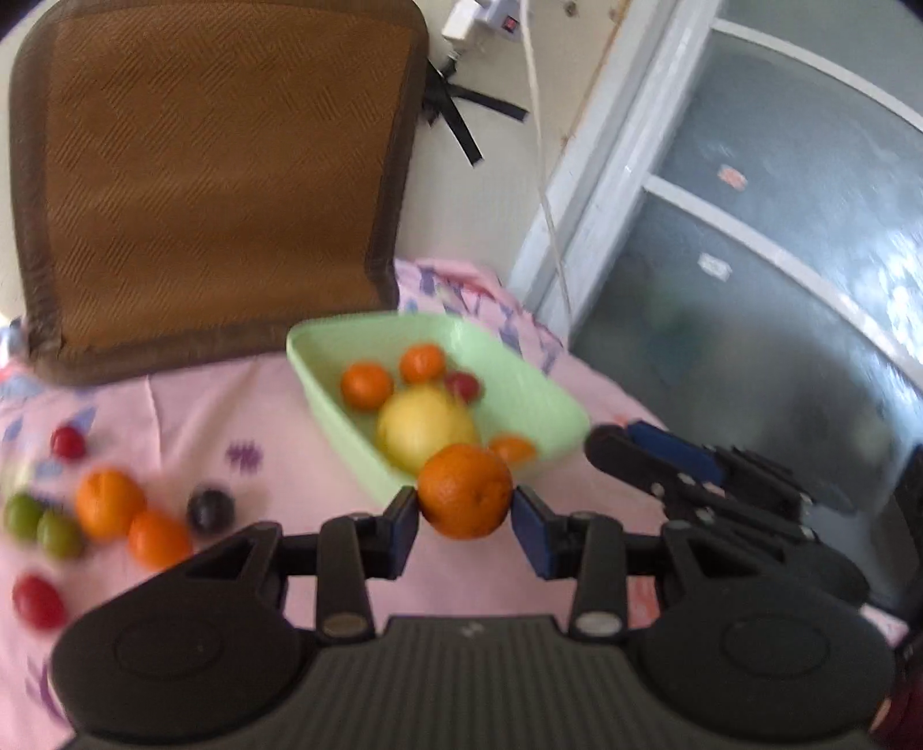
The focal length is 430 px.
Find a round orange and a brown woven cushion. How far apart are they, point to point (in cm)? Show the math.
Round orange: pixel (462, 485), depth ≈ 14.0 cm
Brown woven cushion: pixel (209, 162), depth ≈ 26.6 cm
Difference across the image ≈ 30.7 cm
Depth difference = 26.6 − 14.0 = 12.6 cm
Distance = √(difference across the image² + depth difference²) = √(30.7² + 12.6²) = 33.2 cm
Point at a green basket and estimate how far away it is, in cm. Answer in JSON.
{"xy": [524, 402], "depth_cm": 34.2}
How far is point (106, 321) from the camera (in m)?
0.26
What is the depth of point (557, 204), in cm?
57.7
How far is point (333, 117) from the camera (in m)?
0.31
